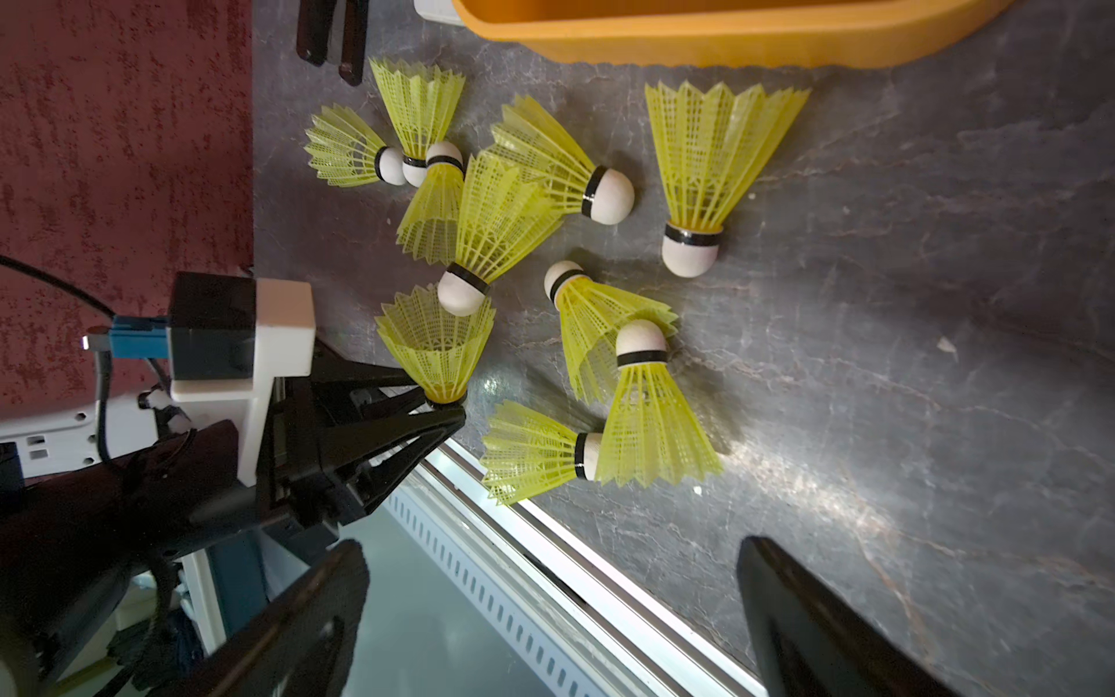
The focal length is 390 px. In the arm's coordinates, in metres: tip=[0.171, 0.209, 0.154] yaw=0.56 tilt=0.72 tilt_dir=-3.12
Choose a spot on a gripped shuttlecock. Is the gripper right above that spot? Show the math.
Gripped shuttlecock: at (718, 132)
Going straight down, the gripper lands at: (697, 432)
Error right in the picture ≈ 0.008 m
Error up in the picture ≈ 0.118 m
Picture right, in the arm's axes = (cos(yaw), sin(yaw)) = (cos(0.56), sin(0.56)) = (0.847, 0.531)
Picture up, in the arm's axes = (-sin(yaw), cos(yaw)) = (-0.531, 0.847)
Move = error right × picture right + error up × picture up = 0.008 × (0.847, 0.531) + 0.118 × (-0.531, 0.847) = (-0.056, 0.104) m
New position = tip + move = (0.171, 0.209) + (-0.056, 0.104) = (0.115, 0.313) m
Length of the move = √((-0.056)² + 0.104²) = 0.118 m
Lined up (within 0.02 m)? 0.118 ≥ 0.02, so no
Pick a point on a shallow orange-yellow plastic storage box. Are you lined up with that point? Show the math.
Shallow orange-yellow plastic storage box: at (648, 32)
Going straight down, the gripper lands at: (697, 432)
Error right in the picture ≈ -0.014 m
Error up in the picture ≈ 0.151 m
Picture right, in the arm's axes = (cos(yaw), sin(yaw)) = (cos(0.56), sin(0.56)) = (0.847, 0.531)
Picture up, in the arm's axes = (-sin(yaw), cos(yaw)) = (-0.531, 0.847)
Move = error right × picture right + error up × picture up = -0.014 × (0.847, 0.531) + 0.151 × (-0.531, 0.847) = (-0.092, 0.120) m
New position = tip + move = (0.171, 0.209) + (-0.092, 0.120) = (0.079, 0.329) m
Length of the move = √((-0.092)² + 0.120²) = 0.151 m
Lined up (within 0.02 m)? 0.151 ≥ 0.02, so no
